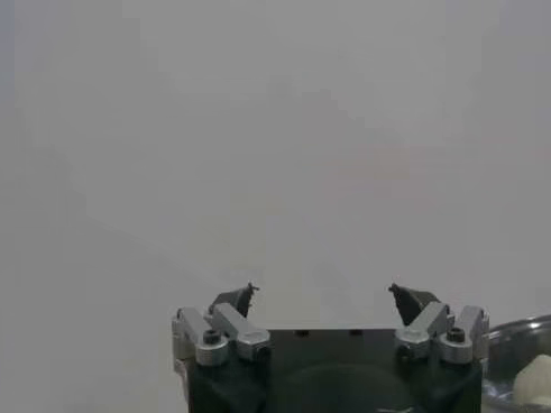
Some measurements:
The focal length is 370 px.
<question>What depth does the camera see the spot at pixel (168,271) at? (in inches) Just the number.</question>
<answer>23.9</answer>
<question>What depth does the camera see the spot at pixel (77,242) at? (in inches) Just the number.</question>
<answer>24.0</answer>
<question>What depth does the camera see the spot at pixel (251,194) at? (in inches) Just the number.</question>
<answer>23.7</answer>
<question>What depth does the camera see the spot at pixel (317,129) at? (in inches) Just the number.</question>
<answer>23.5</answer>
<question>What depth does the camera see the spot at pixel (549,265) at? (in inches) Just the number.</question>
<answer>23.2</answer>
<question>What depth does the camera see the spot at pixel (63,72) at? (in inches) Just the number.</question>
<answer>23.4</answer>
